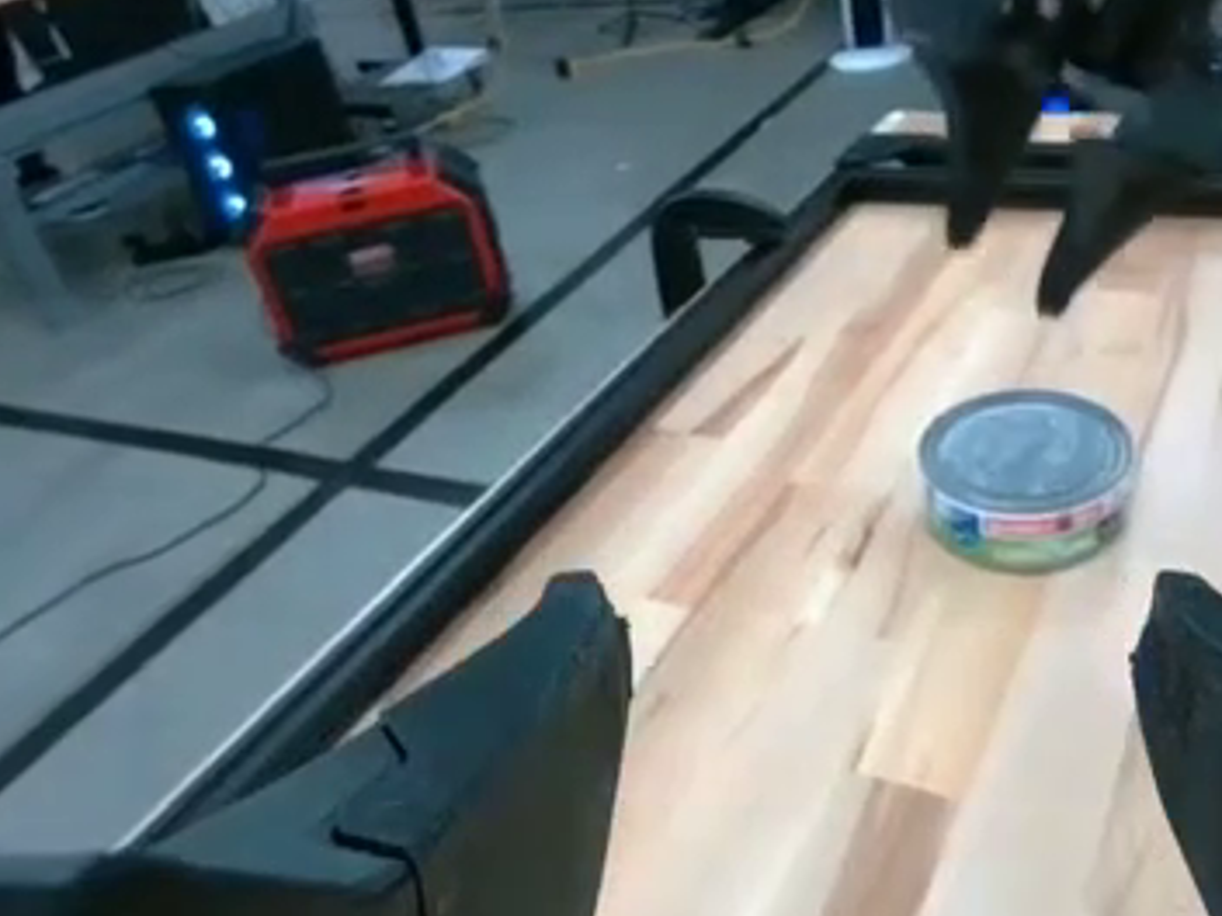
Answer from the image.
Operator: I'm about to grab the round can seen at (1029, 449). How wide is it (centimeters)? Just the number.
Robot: 8.3
